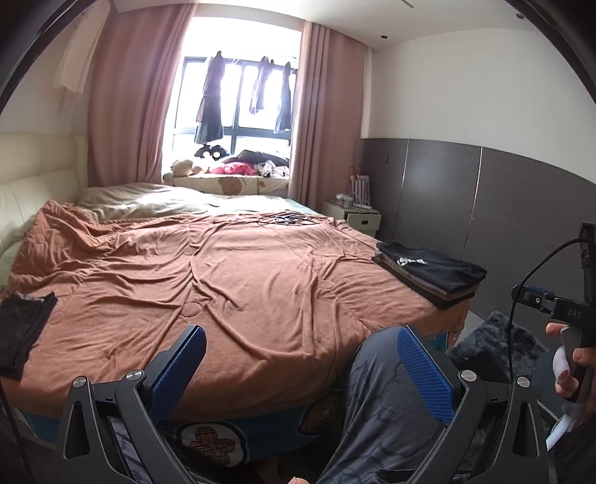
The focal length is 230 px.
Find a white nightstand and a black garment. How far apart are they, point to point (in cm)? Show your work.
White nightstand: pixel (365, 220), depth ≈ 193.4 cm
Black garment: pixel (209, 130), depth ≈ 181.6 cm
Offset across the image ≈ 168.6 cm
Depth offset = 193.4 - 181.6 = 11.8 cm
Distance = √(offset across the image² + depth offset²) = √(168.6² + 11.8²) = 169.0 cm
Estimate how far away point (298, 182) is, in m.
2.072
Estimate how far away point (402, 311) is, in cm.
52.6
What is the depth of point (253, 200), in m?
1.616
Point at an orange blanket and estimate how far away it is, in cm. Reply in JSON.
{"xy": [284, 301], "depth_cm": 52.8}
